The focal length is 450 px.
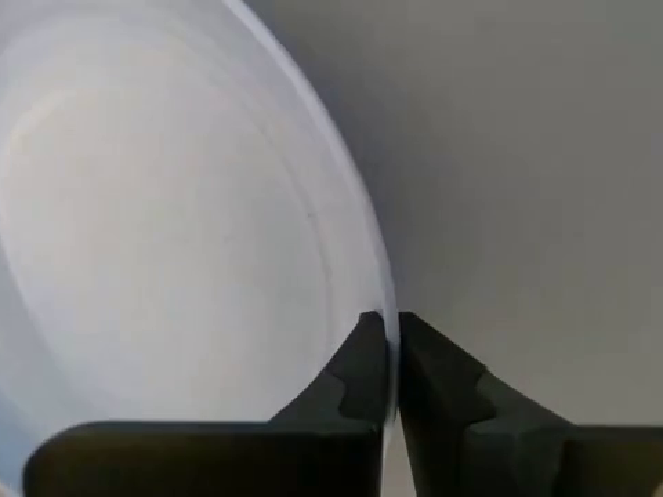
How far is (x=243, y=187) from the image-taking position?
145 millimetres

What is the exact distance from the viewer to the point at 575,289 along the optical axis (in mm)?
147

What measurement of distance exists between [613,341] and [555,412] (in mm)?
34

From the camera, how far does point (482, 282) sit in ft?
0.509

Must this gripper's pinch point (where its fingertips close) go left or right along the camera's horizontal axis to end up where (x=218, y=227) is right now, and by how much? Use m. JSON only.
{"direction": "left", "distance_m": 0.051}

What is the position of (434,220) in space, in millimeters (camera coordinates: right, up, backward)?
(35, 10, -153)

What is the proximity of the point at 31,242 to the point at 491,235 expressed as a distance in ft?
0.549

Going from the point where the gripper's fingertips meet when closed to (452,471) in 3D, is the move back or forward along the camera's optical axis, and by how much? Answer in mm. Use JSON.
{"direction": "back", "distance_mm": 47}

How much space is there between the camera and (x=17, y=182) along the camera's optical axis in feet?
0.540

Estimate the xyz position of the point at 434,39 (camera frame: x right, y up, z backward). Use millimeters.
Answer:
(32, 64, -137)

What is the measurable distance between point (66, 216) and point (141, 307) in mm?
42

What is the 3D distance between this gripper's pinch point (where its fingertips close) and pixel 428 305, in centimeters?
5.8

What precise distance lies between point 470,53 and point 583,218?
6.3cm

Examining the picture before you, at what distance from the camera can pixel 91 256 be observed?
0.165 meters

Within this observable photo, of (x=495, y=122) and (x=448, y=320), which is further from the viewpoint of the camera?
(x=448, y=320)

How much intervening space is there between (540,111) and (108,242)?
0.497 ft

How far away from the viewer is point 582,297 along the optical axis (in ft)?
0.484

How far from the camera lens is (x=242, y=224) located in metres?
0.148

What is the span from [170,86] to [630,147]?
0.465 feet

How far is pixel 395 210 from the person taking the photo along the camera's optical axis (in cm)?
15.6

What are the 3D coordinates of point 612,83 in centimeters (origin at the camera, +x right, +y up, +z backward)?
(8.2, 4.8, -12.7)

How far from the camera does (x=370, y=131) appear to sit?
0.150 m

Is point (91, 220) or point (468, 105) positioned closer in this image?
point (468, 105)

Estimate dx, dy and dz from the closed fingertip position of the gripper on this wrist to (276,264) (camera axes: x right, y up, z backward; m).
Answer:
(-0.031, 0.015, -0.039)
